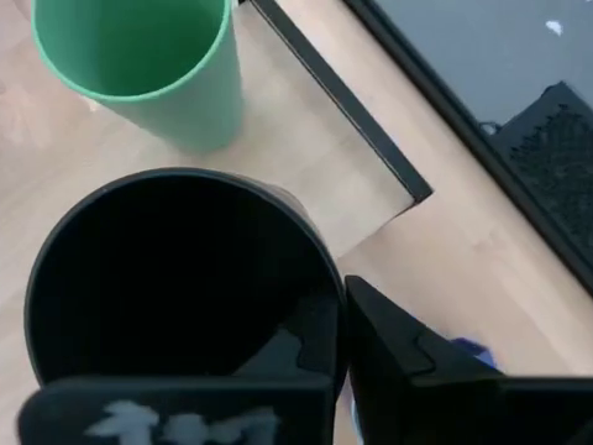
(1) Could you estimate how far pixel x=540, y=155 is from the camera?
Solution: 0.732 m.
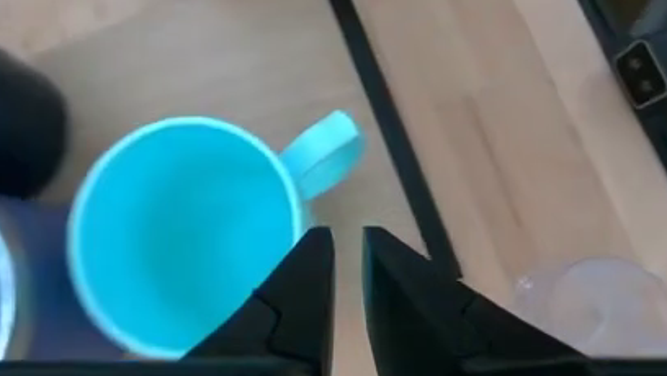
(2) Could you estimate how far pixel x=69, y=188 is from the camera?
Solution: 0.281 m.
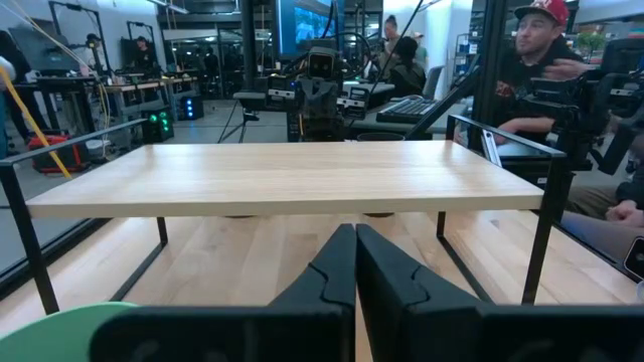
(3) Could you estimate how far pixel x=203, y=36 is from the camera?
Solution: 3.816 m.
